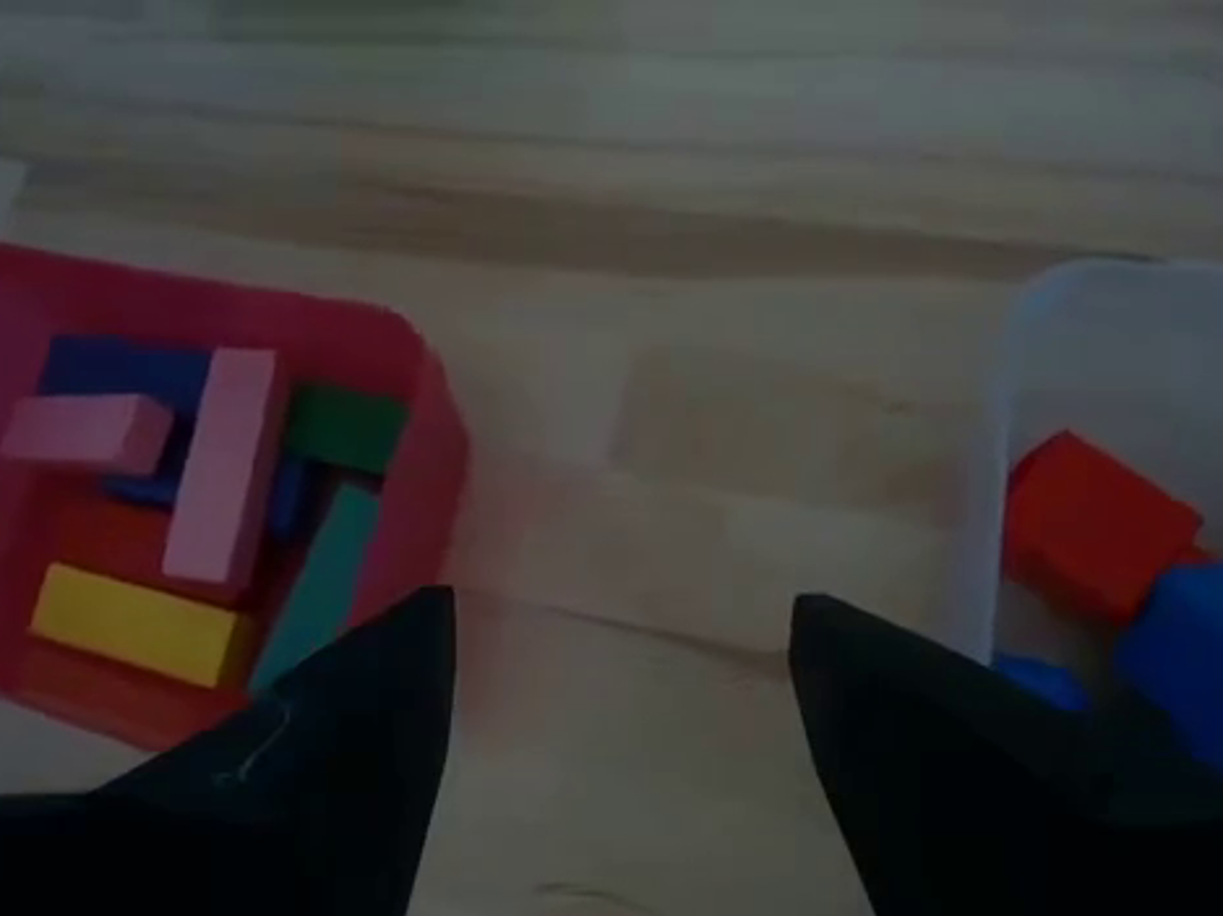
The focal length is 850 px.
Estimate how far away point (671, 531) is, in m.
0.264
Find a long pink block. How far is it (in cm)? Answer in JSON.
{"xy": [84, 431], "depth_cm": 28.0}
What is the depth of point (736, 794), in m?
0.243
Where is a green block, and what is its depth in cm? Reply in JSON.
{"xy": [345, 426], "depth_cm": 27.4}
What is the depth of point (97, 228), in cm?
33.9
